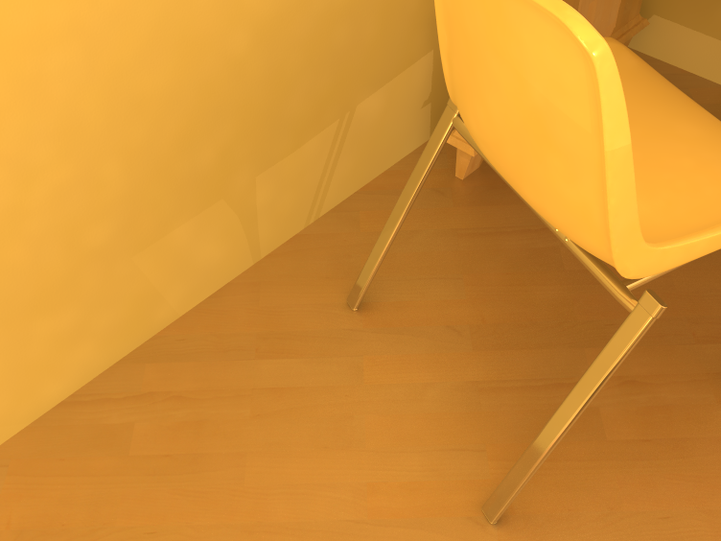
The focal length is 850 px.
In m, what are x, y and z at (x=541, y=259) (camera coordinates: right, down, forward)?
(0.36, -0.02, 1.70)

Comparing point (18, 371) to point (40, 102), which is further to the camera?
point (18, 371)

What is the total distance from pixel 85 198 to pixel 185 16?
0.32 metres

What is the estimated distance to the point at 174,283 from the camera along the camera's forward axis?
157 centimetres

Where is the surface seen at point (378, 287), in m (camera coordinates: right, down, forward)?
(0.03, 0.03, 1.66)

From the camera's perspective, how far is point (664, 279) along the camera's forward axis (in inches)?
64.9

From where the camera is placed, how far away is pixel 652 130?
1.29 m

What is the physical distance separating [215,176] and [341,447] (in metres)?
0.52

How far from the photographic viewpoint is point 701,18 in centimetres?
202

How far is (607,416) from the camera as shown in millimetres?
1439

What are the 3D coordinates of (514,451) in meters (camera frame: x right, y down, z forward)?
(0.25, 0.30, 1.40)

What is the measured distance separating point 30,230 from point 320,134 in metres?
0.61

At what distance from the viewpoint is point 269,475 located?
1.38 metres

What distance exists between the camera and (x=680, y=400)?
146 centimetres

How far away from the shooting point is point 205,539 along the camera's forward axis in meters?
1.31

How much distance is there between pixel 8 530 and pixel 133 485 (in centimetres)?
20

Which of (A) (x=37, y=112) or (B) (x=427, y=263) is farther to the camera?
(B) (x=427, y=263)

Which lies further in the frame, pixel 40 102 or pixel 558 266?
pixel 558 266

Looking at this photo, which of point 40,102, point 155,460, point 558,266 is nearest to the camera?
point 40,102

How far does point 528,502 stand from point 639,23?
50.0 inches

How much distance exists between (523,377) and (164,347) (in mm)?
658

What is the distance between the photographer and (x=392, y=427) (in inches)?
56.6

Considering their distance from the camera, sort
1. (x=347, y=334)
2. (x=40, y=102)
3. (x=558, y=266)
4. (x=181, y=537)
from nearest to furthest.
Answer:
(x=40, y=102), (x=181, y=537), (x=347, y=334), (x=558, y=266)
